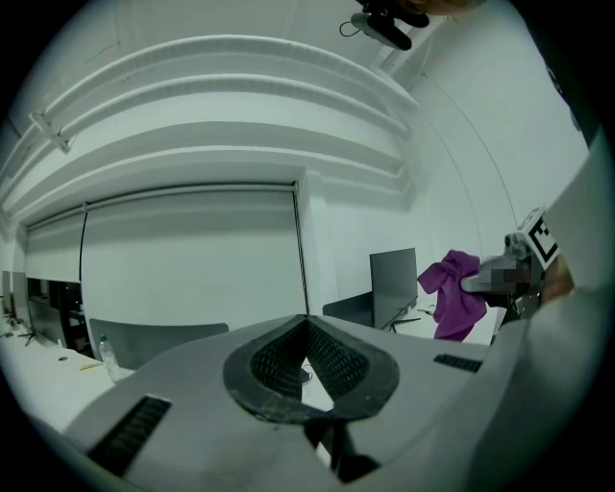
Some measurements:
Input: Tell me the distance between the camera and the point at (x=204, y=182).
A) 538 millimeters
B) 783 millimeters
Output: B
Input: Tell me the distance between the camera and the point at (x=186, y=220).
A) 739 millimeters
B) 173 millimeters
C) 357 millimeters
D) 84 millimeters
Output: A
Input: Tell me the distance between the camera and the point at (x=337, y=285).
A) 6221 millimeters
B) 3120 millimeters
C) 1565 millimeters
D) 785 millimeters
Output: D
Input: Tell me the distance between the camera and the point at (x=305, y=197).
A) 879 millimeters
B) 134 millimeters
C) 251 millimeters
D) 469 millimeters
Output: A
